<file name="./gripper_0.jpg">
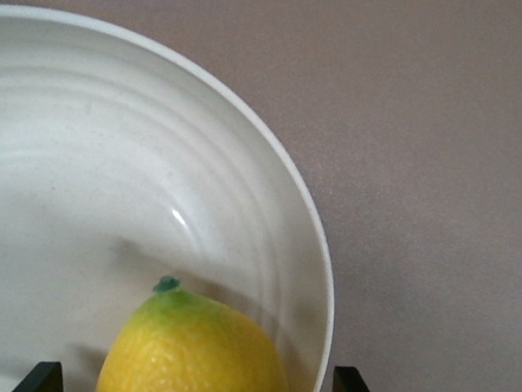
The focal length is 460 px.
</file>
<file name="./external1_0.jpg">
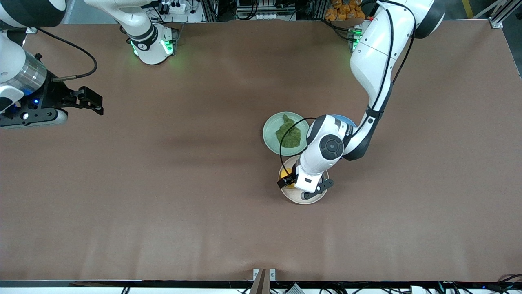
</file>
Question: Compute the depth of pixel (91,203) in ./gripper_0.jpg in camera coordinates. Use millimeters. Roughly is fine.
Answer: 148

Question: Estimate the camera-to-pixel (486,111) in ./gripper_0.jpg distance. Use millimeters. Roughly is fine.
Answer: 196

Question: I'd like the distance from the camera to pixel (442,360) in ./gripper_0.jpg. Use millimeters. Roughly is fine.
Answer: 211

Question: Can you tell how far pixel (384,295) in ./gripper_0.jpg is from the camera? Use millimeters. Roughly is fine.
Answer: 196

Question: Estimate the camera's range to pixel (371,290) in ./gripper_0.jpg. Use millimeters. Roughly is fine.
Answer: 194

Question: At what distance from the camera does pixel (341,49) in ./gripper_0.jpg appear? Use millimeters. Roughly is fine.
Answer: 174

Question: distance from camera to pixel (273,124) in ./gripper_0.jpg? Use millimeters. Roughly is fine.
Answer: 170

